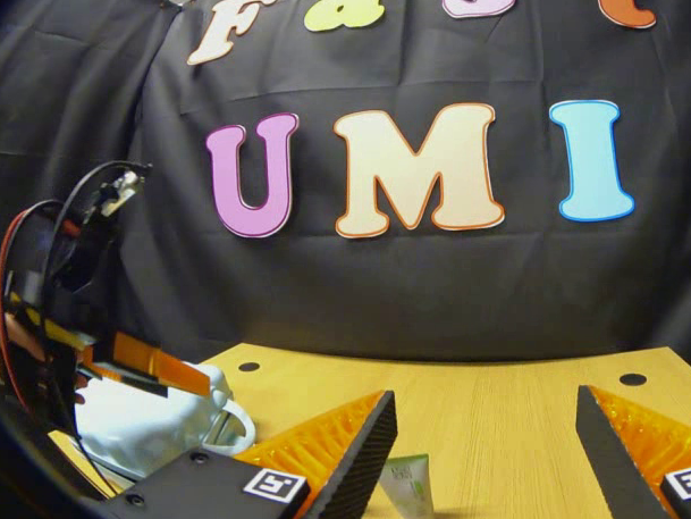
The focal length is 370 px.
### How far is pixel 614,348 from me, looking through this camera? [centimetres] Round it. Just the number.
65

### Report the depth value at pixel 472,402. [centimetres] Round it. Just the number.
60

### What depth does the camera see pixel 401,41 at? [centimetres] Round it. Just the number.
77

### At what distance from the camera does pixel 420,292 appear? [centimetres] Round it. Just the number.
78

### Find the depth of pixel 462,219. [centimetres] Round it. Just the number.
73

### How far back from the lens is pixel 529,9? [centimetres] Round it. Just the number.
65

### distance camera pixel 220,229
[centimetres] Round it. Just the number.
94

